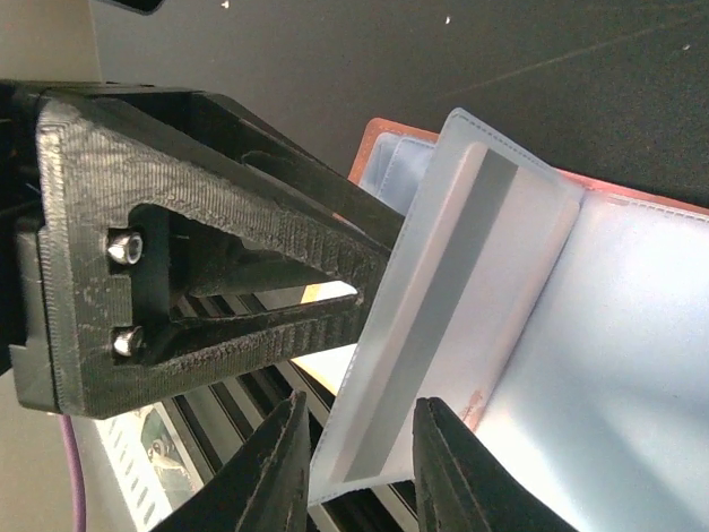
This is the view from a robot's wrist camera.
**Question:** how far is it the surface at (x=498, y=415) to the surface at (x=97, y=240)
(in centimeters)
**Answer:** around 11.8 cm

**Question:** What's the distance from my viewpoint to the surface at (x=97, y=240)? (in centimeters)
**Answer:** around 8.2 cm

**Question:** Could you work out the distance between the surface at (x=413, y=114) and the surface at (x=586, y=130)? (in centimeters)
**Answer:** around 6.3 cm

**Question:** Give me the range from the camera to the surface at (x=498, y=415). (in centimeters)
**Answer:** around 13.5 cm

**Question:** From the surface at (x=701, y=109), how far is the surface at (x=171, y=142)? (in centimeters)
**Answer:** around 13.0 cm

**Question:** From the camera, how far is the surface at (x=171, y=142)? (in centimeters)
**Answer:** around 8.6 cm

